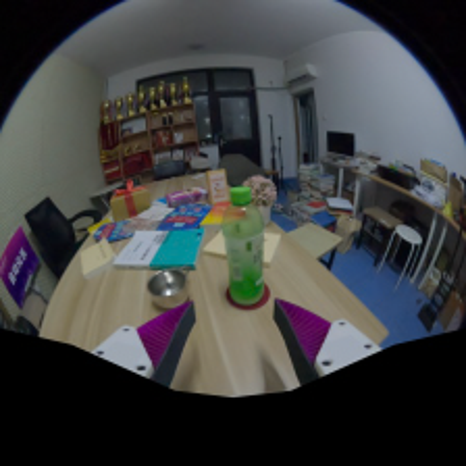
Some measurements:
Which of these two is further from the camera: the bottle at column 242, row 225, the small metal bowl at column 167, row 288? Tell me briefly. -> The small metal bowl.
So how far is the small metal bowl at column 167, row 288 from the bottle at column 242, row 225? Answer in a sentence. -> I'd say 21.4 cm.
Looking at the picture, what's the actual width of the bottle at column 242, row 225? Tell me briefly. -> Close to 5.1 cm.
